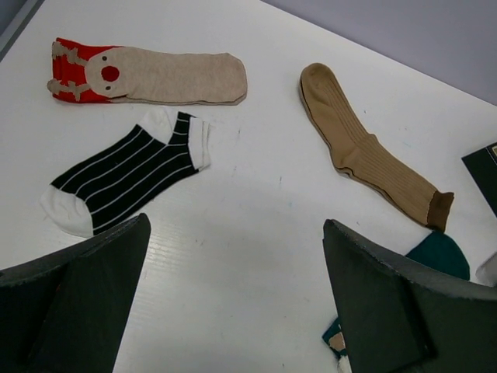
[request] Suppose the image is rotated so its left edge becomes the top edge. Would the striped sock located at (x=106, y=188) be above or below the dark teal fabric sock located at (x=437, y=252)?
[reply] above
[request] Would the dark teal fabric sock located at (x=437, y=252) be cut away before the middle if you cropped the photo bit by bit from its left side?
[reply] no
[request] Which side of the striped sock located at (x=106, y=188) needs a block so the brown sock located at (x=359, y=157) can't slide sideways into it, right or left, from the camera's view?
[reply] right
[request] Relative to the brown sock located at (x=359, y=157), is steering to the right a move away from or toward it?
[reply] toward
